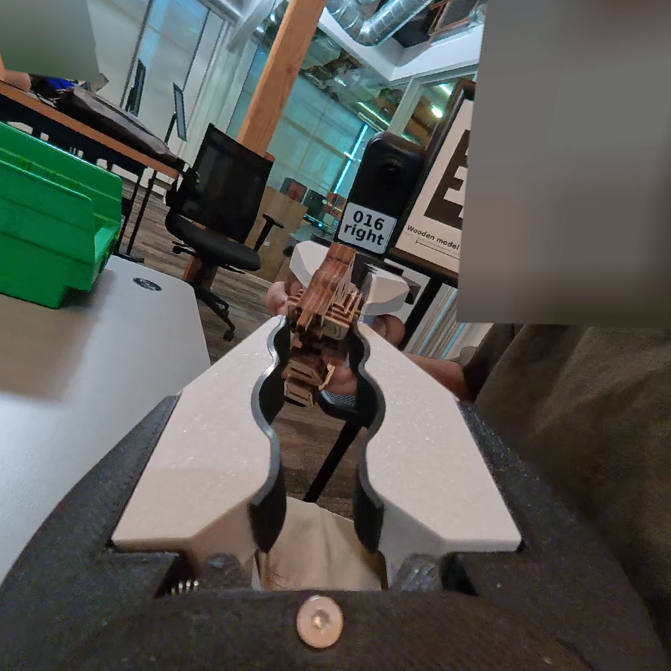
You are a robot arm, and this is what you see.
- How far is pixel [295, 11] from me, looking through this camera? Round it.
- It's roughly 2.4 meters from the lens.
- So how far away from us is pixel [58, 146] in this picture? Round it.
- 1.4 meters, roughly.
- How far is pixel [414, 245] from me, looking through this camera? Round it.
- Close to 0.7 meters.
